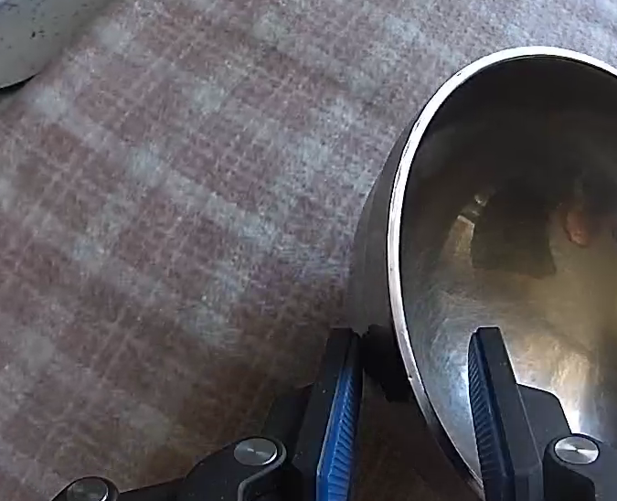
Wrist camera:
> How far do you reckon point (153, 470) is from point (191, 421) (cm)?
2.1 cm
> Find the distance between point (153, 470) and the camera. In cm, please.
16.5 cm
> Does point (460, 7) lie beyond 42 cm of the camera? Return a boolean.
False
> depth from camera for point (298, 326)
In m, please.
0.186 m
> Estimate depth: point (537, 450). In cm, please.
8.0 cm
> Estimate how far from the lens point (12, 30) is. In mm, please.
226 mm
